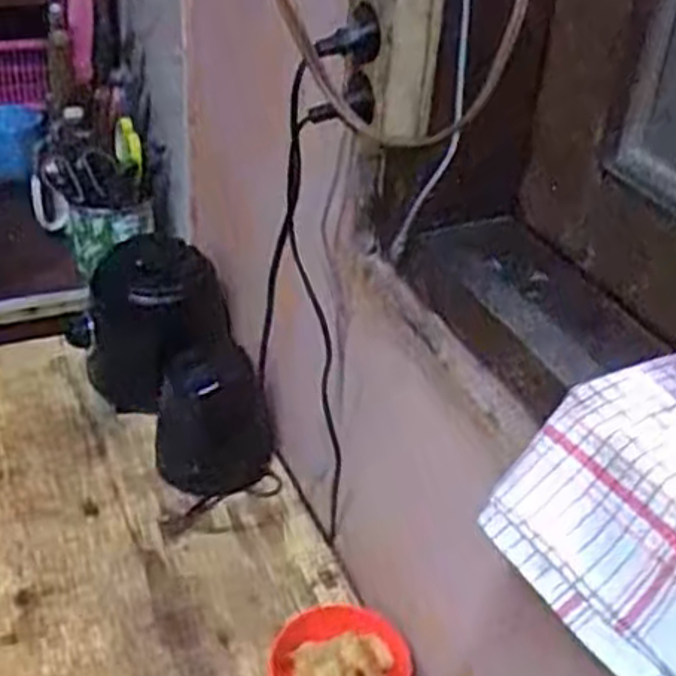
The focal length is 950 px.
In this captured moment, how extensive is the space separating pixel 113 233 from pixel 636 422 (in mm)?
802

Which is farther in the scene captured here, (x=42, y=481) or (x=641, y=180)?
(x=42, y=481)

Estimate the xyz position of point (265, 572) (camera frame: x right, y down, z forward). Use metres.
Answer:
(-0.067, 0.219, 0.903)

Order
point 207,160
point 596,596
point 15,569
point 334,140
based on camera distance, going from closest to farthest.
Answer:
1. point 596,596
2. point 334,140
3. point 15,569
4. point 207,160

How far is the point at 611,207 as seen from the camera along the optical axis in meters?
0.615

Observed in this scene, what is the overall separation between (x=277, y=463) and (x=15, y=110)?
634 mm

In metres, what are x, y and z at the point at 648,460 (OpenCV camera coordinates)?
(0.161, 0.064, 0.485)

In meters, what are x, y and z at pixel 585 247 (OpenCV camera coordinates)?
(0.165, -0.060, 0.623)

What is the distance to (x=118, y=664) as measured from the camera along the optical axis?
2.626ft

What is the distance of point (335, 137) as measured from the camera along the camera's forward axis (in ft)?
2.143

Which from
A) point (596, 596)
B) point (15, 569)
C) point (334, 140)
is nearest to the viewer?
point (596, 596)

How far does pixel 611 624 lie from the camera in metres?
0.471

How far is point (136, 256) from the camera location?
3.323ft

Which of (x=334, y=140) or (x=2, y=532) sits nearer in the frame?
(x=334, y=140)

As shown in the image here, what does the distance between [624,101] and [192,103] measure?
575mm

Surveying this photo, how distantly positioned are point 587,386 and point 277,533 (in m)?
0.479

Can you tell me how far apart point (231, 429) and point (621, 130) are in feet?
1.716

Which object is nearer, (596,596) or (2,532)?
(596,596)

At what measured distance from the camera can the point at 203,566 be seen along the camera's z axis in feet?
2.978

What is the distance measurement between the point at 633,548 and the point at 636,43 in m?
0.306

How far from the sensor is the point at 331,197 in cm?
71.2

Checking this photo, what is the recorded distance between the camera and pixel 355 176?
693 mm

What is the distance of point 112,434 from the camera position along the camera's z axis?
1.049m
